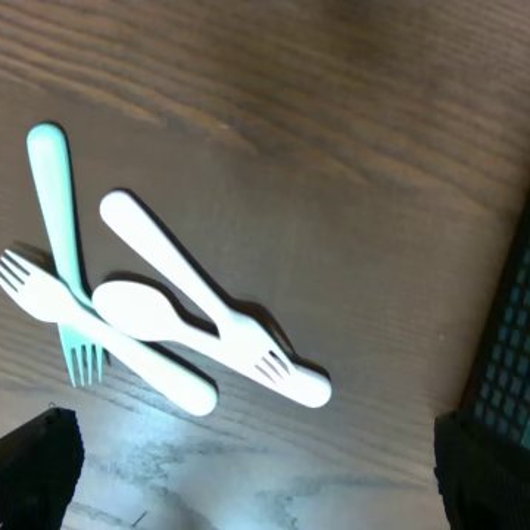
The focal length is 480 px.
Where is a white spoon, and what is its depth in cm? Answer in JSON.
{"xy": [133, 306], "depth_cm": 29.3}
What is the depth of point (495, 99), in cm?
30.3
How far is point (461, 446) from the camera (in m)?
0.09
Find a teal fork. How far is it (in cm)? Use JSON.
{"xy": [47, 147], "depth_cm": 28.8}
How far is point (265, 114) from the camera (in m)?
0.30
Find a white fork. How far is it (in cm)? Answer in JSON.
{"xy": [34, 287], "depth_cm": 28.5}
